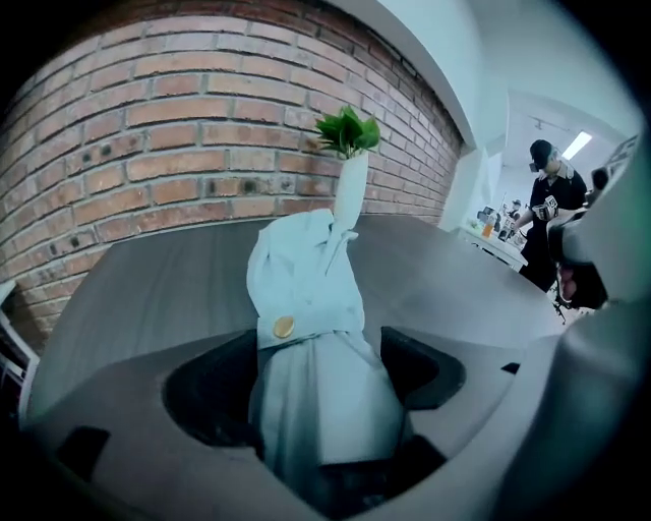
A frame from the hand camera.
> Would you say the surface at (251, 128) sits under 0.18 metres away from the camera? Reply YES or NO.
NO
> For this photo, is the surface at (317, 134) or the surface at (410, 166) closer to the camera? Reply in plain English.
The nearer one is the surface at (317, 134).
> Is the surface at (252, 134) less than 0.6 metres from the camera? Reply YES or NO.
YES
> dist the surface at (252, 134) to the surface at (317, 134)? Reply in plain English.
0.175 metres or so.
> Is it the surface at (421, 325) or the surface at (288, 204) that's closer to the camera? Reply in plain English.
The surface at (421, 325) sits closer.
